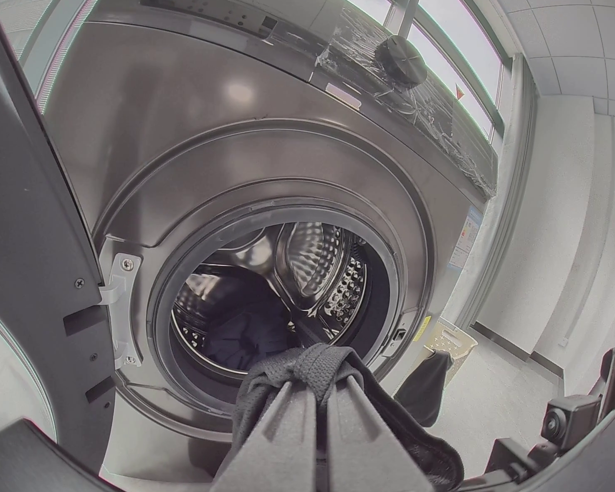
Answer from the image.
Camera distance of the point at (225, 422)? (Unit: cm)
around 25.9 centimetres
Is the point at (159, 387) less than 14 centimetres out from the lens?
nope
Distance between the point at (159, 387) and the point at (302, 64) please
(Unit: cm)
around 37.3 centimetres
In terms of distance to the camera, which is greater: the point at (195, 378) or the point at (273, 87)?
the point at (195, 378)
Find out if the point at (493, 241) is farther than 60 centimetres from the camera
yep
how far between the point at (493, 241) and the point at (165, 194)
(Unit: cm)
around 208.5 centimetres
Give me the range from the camera to the point at (302, 64). (Unit: cm)
around 14.7 centimetres
